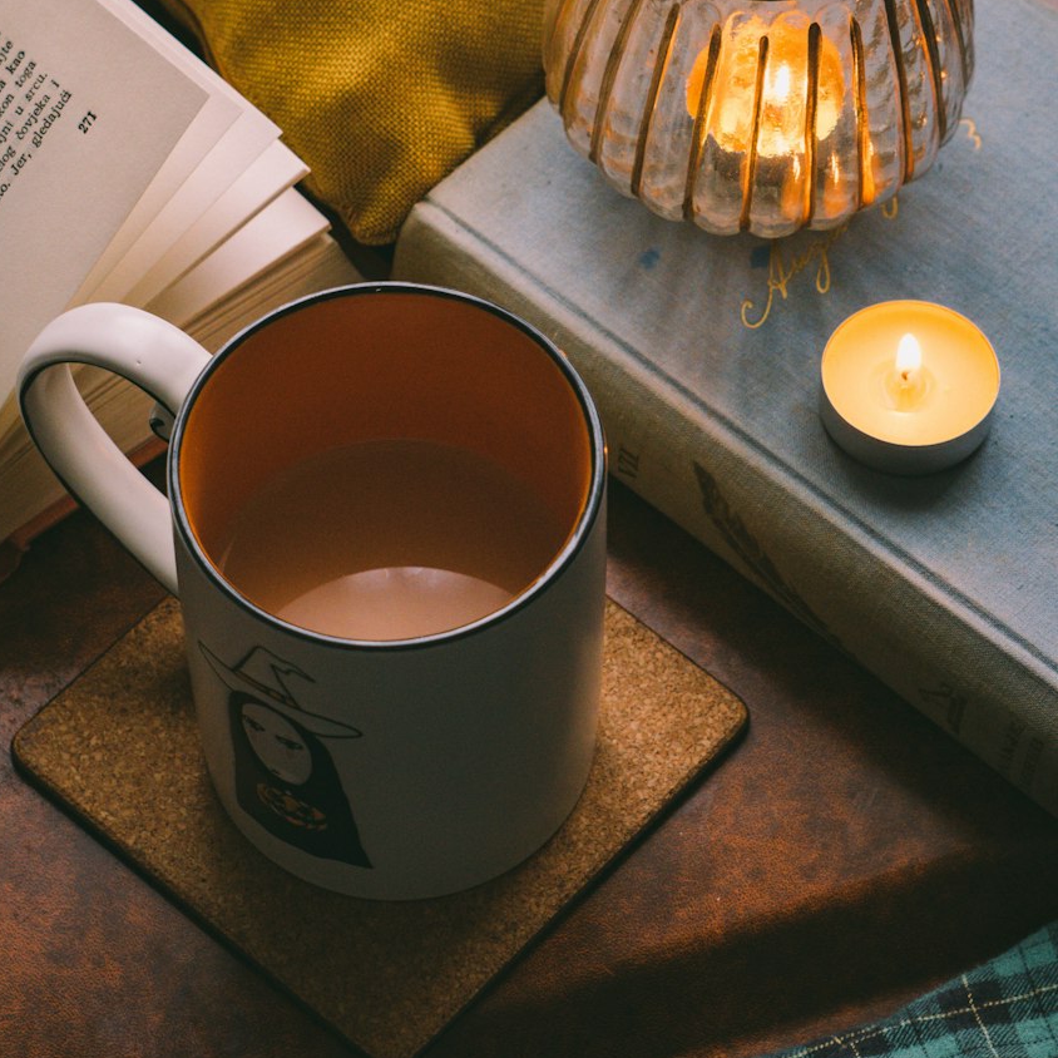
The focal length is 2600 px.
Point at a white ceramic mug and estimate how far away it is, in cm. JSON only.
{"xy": [281, 508], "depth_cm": 51.7}
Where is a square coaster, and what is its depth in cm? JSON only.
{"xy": [330, 933], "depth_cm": 53.3}
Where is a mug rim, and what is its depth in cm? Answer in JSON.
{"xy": [418, 637], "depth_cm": 47.1}
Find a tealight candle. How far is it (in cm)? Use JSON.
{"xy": [908, 387], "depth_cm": 54.8}
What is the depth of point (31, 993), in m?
0.54
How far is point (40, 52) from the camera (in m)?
0.56
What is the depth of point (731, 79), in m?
0.54
